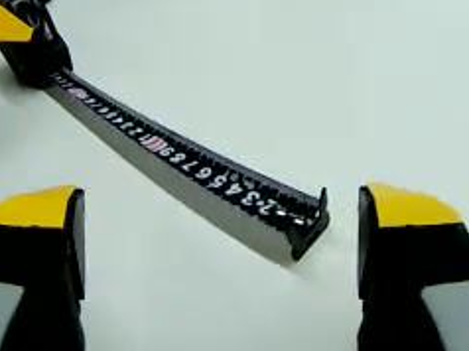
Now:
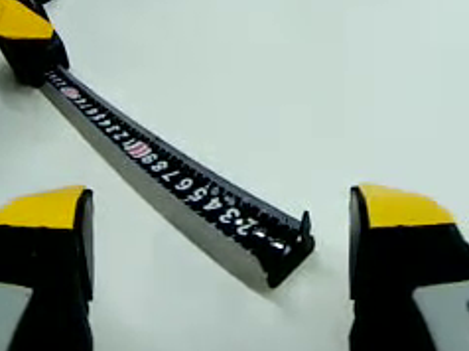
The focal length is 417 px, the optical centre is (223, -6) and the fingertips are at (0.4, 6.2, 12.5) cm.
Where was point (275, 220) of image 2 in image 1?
[294, 199]
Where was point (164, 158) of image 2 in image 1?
[181, 150]
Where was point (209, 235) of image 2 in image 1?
[233, 217]
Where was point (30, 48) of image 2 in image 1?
[27, 50]
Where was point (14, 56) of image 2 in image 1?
[15, 57]
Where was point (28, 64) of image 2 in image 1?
[30, 65]
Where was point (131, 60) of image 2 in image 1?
[132, 60]
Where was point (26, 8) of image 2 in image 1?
[6, 11]
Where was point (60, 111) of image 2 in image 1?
[68, 110]
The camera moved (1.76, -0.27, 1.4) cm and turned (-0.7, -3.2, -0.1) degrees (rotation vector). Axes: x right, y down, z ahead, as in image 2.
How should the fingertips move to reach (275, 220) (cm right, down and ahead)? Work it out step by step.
Match in image 1: (294, 199)
Lens distortion: large, but it has little effect on this depth
Corrected for the turn = (294, 199) rotated by (0.7, 3.2, 0.1) degrees = (317, 195)
Parallax in x = 317 - 275 = 42 px
Pixels from centre = 317 - 223 = 94 px
Depth = (focal length * move right - pixels from centre * move ahead) / parallax = (417 * 1.76 - 94 * 1.4) / 42 = (733.92 - 131.6) / 42 = 602.32 / 42 = 14.3 cm
Right of the camera ≈ 2.0 cm
Down from the camera ≈ 8.7 cm
Offset = (right, down, depth) - fingertips = (2.0, 8.7, 14.3) - (0.4, 6.2, 12.5) = (1.6, 2.5, 1.8) cm
Between the fingers? no
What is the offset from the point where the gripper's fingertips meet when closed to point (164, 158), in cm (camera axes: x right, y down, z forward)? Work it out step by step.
Match in image 1: (181, 150)
Lens distortion: large, but it has little effect on this depth
Corrected for the turn = (181, 150) rotated by (0.7, 3.2, 0.1) degrees = (204, 144)
Parallax in x = 204 - 164 = 40 px
Pixels from centre = 204 - 223 = -19 px
Depth = (focal length * move right - pixels from centre * move ahead) / parallax = (417 * 1.76 - (-19) * 1.4) / 40 = (733.92 - (-26.6)) / 40 = 760.52 / 40 = 19.0 cm
Right of the camera ≈ -2.9 cm
Down from the camera ≈ 8.0 cm
Offset = (right, down, depth) - fingertips = (-2.9, 8.0, 19.0) - (0.4, 6.2, 12.5) = (-3.3, 1.8, 6.5) cm
Between the fingers? no
